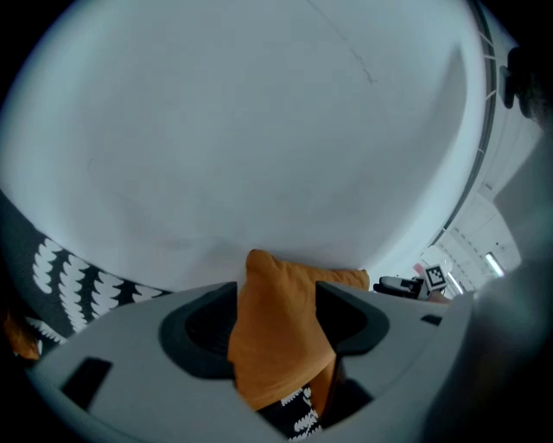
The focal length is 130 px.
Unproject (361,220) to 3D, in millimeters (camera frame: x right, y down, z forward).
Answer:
(127, -1, 175)

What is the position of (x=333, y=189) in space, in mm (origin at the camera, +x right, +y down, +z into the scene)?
(57, -32, 122)

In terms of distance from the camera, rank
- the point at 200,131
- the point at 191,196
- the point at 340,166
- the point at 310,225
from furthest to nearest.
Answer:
the point at 310,225 → the point at 340,166 → the point at 191,196 → the point at 200,131

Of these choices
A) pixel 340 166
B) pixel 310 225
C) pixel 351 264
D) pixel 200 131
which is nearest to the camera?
pixel 200 131

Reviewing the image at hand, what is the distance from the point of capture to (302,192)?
0.372 feet

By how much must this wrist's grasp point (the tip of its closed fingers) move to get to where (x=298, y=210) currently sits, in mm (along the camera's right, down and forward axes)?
(13, -63, 14)

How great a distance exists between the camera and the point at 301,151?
9.1 cm

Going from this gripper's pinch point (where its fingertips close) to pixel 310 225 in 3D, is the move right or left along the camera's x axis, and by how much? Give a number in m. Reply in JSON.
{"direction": "right", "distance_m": 0.030}

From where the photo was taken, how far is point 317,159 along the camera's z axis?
0.099 metres

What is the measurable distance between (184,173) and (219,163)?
0.024 metres

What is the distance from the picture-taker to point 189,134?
0.061 metres

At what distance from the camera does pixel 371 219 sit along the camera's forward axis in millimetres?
184

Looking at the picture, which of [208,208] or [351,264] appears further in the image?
[351,264]

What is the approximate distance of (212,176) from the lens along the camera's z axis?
0.081 metres

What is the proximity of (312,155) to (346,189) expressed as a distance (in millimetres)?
60

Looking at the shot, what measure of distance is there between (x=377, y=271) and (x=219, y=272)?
67.9cm

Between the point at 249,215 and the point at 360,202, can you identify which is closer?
the point at 249,215

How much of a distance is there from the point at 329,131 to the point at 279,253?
13.4cm

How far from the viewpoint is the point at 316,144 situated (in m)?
0.091

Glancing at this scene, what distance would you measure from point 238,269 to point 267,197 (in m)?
0.100

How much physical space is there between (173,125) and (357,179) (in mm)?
164

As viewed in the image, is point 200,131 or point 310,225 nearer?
point 200,131

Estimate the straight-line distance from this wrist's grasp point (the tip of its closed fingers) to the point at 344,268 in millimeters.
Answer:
234

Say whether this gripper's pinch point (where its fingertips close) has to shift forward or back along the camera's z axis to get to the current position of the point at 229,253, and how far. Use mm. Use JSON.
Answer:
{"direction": "forward", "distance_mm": 20}

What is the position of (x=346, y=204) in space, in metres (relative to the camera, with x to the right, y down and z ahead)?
(0.081, -0.019, 0.142)

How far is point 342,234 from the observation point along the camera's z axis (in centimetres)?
18.0

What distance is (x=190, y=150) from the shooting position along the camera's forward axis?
6.7cm
